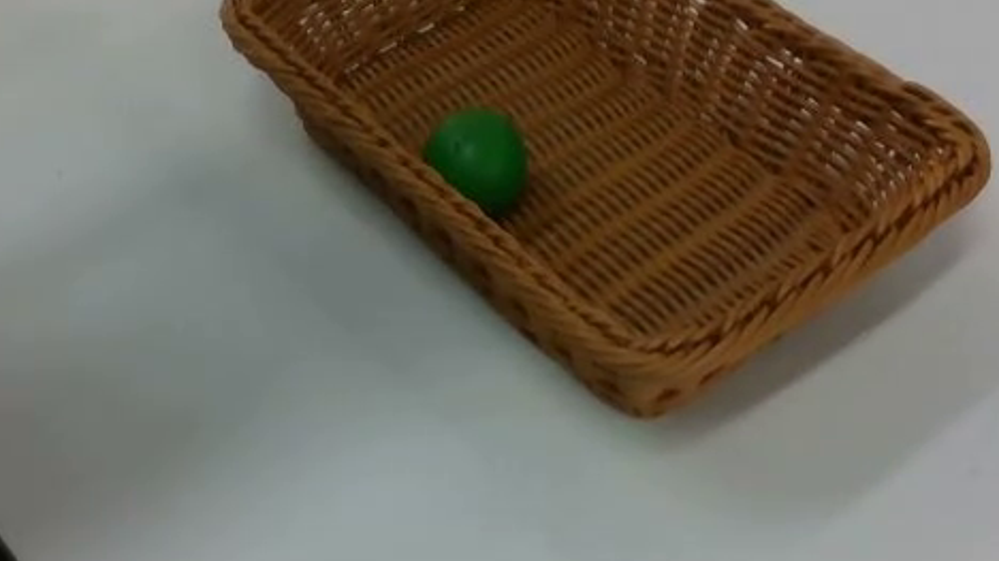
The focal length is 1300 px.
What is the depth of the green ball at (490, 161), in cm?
53.8
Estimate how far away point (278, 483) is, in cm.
47.9
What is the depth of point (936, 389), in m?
0.491
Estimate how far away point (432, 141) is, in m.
0.537
